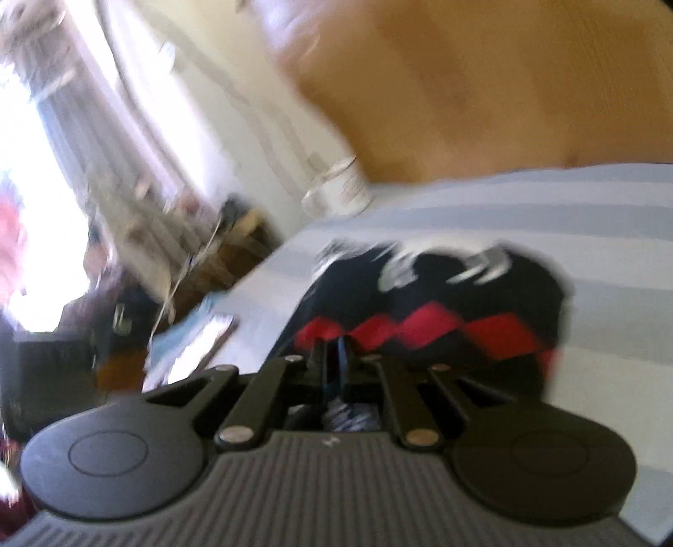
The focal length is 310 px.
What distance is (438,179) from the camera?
481mm

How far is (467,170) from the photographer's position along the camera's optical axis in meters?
0.433

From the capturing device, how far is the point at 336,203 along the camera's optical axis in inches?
23.49

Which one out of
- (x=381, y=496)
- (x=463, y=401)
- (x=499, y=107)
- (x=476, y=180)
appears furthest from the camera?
(x=476, y=180)

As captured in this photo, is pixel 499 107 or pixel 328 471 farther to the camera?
pixel 499 107

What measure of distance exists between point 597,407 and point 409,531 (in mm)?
167

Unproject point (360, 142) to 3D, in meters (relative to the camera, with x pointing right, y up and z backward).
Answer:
(0.035, 0.256, -0.524)

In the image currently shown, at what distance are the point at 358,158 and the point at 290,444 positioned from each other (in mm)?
571

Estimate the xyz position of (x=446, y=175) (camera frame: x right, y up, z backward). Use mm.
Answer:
(170, 176, -467)

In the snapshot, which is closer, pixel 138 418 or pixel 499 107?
pixel 138 418

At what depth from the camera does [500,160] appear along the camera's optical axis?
1.263ft

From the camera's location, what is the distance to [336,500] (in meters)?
0.042

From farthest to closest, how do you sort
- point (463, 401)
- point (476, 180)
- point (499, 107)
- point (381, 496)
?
point (476, 180), point (499, 107), point (463, 401), point (381, 496)

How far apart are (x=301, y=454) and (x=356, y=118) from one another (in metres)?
0.541

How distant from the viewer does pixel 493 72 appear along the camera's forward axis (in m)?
0.298

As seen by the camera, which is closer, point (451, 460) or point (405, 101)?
point (451, 460)

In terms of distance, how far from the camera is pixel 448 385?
3.00 inches

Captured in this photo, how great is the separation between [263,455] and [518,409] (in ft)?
0.186

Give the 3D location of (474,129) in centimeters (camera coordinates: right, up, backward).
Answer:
(19.0, 22.0, -37.8)

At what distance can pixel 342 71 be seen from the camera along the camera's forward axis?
428 mm

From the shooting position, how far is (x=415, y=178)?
50.9 cm

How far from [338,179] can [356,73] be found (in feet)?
0.671
